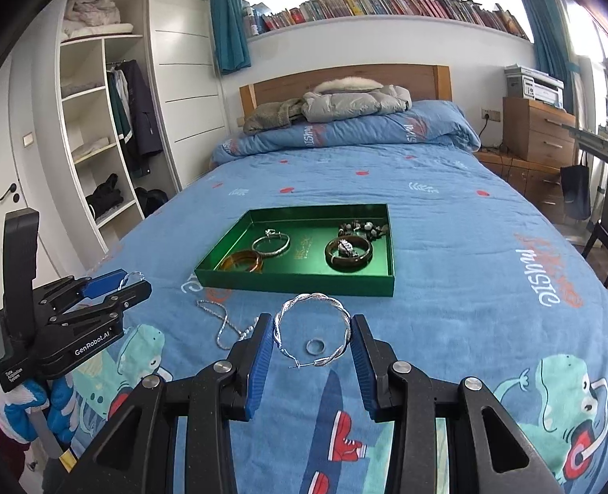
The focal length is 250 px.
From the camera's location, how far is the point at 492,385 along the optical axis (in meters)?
0.158

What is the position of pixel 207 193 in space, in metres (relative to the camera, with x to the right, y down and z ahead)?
(-0.368, -0.206, 0.871)

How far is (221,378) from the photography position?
2.57 inches

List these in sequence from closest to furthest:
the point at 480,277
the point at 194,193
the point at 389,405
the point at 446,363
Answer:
the point at 389,405 < the point at 446,363 < the point at 480,277 < the point at 194,193

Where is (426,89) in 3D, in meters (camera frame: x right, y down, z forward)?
(0.815, -1.084, 1.262)

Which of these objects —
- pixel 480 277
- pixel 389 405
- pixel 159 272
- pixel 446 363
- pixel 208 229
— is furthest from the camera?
pixel 208 229

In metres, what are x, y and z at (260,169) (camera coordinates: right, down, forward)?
(-0.193, -0.339, 1.025)

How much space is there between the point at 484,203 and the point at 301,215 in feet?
1.489

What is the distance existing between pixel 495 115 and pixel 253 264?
6.495ft

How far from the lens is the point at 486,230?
380 mm

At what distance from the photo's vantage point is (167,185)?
1.491m

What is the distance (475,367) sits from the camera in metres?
0.183

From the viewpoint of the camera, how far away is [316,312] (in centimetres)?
29.4

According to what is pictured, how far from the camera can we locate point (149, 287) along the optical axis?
20.2 cm

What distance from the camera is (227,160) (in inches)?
54.89

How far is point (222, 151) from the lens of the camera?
138.2 centimetres

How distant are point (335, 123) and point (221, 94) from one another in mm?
1195

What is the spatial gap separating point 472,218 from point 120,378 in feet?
2.294

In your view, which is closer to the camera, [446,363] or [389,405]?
[389,405]

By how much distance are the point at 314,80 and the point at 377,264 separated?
1.648 m

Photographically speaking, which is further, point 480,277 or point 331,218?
point 331,218

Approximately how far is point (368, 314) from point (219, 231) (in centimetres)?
40.0
